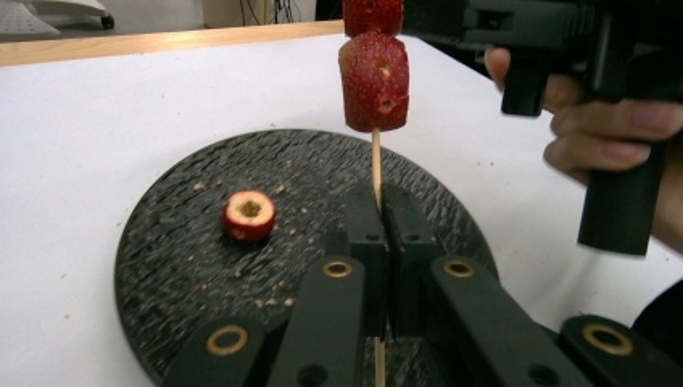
distance from camera to the surface at column 379, row 216: 9 cm.
depth reading for the surface at column 356, row 52: 9 cm.
the surface at column 466, row 349 range from camera: 6 cm.
